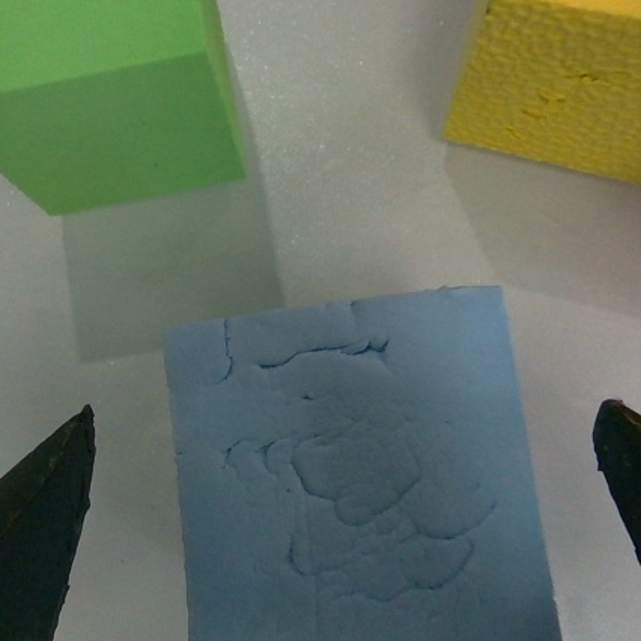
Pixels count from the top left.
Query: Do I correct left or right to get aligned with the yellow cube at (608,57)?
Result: right
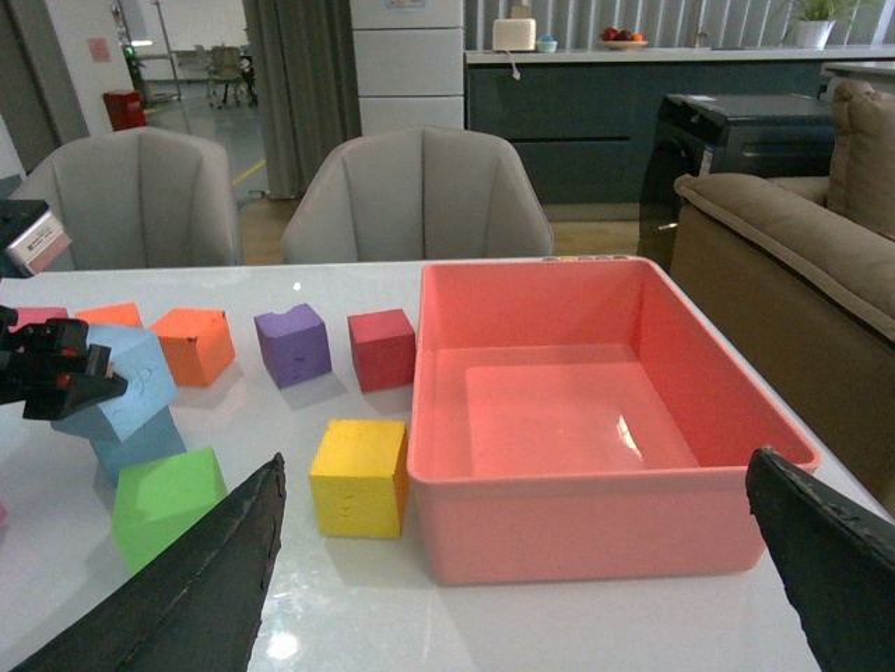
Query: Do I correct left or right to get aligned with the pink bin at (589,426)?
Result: right
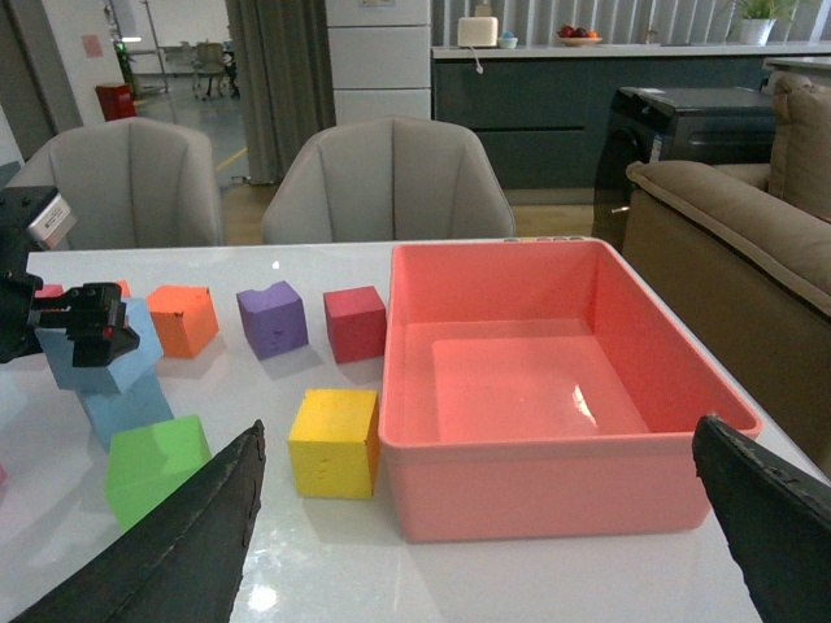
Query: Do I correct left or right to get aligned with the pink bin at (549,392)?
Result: right
